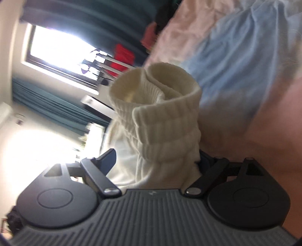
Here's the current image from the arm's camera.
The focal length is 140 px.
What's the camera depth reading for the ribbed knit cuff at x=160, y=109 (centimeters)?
9.4 cm
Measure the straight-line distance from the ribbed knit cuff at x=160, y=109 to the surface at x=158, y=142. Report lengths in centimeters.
2.4 cm
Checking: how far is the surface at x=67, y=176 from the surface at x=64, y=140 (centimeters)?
238.4 cm
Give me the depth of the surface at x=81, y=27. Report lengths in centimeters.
120.4 cm
